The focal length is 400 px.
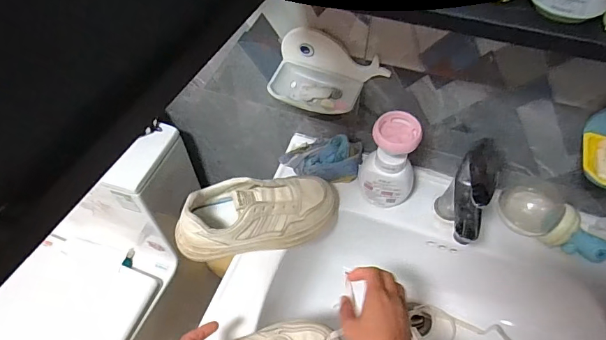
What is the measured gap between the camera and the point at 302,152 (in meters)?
0.671

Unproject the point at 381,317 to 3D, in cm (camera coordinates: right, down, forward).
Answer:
(8.1, 15.3, 41.7)

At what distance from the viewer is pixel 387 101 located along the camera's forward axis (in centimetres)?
59.6

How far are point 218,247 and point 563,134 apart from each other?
0.490m

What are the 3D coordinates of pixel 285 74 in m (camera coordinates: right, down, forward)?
(-0.026, -0.140, 0.593)

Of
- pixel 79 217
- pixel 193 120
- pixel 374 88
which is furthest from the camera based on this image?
pixel 79 217

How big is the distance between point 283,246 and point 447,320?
1.036 ft

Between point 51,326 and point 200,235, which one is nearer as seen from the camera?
point 200,235

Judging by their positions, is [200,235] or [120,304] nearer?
[200,235]

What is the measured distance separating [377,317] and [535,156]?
14.09 inches

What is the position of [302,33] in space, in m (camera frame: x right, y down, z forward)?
(0.000, -0.189, 0.555)

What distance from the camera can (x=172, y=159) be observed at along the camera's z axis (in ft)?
2.566

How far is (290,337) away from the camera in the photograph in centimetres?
48.7

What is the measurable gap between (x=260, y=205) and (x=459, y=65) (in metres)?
0.323

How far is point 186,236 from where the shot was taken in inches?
21.79

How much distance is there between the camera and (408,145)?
1.760 ft

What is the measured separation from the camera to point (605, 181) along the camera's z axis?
481 millimetres

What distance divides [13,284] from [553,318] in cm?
101.9

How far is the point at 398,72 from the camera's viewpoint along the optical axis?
0.554 meters

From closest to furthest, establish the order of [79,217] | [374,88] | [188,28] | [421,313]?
[188,28]
[374,88]
[421,313]
[79,217]

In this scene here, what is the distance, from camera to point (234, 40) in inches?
24.06

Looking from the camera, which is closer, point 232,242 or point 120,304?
point 232,242

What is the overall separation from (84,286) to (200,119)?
1.481ft
